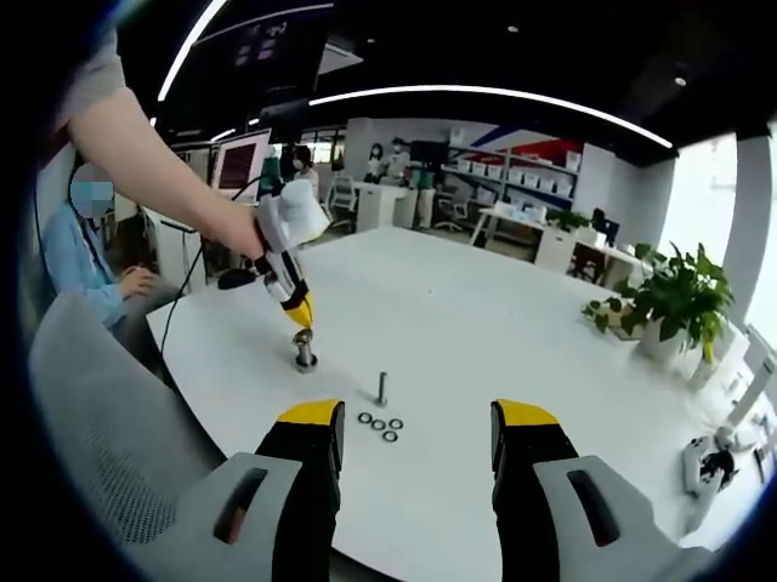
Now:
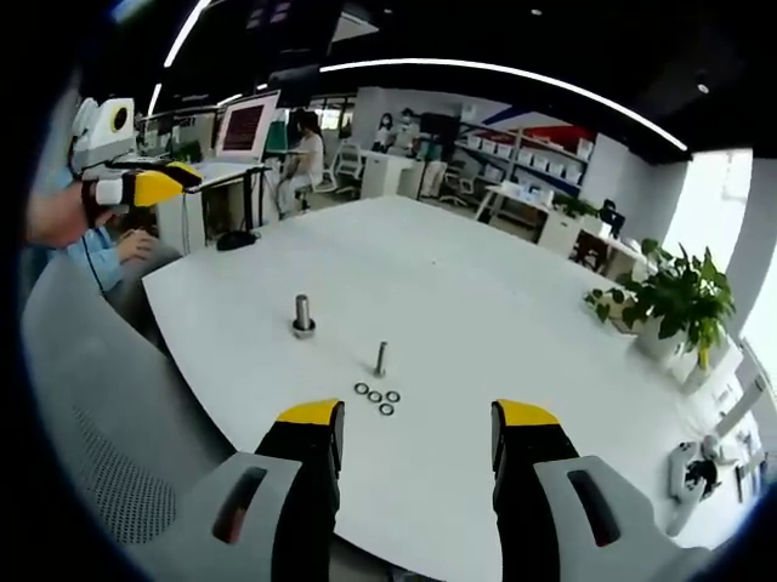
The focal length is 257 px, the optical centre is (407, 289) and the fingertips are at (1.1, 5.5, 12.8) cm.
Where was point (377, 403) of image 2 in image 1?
[381, 431]
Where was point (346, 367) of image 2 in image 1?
[349, 398]
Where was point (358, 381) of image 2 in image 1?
[362, 411]
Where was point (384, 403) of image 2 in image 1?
[387, 430]
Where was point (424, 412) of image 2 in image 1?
[427, 438]
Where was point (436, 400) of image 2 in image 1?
[438, 424]
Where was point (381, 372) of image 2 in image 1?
[383, 401]
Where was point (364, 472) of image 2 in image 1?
[367, 495]
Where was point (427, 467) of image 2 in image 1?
[431, 487]
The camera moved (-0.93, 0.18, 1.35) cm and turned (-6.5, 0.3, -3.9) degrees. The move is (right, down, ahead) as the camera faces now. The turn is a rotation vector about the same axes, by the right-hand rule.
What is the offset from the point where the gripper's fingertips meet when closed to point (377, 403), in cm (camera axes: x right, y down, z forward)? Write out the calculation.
Same point in image 1: (381, 431)
Lens distortion: too large to triangulate
Estimated depth ≈ 29.9 cm
Right of the camera ≈ -3.7 cm
Down from the camera ≈ 14.4 cm
Offset = (right, down, depth) − fingertips = (-3.7, 14.4, 29.9) − (1.1, 5.5, 12.8) = (-4.8, 8.9, 17.1) cm
Between the fingers? no
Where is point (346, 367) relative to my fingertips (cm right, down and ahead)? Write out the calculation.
Same point in image 1: (349, 398)
Lens distortion: small
Without the rotation = (349, 398) rotated by (6.5, -0.3, 3.9) degrees = (344, 361)
Disparity in y = 361 − 367 = -6 px, too small to triangulate
Estimated depth ≈ 33.8 cm
Right of the camera ≈ -8.5 cm
Down from the camera ≈ 10.9 cm
Offset = (right, down, depth) − fingertips = (-8.5, 10.9, 33.8) − (1.1, 5.5, 12.8) = (-9.6, 5.4, 21.0) cm
Between the fingers? no
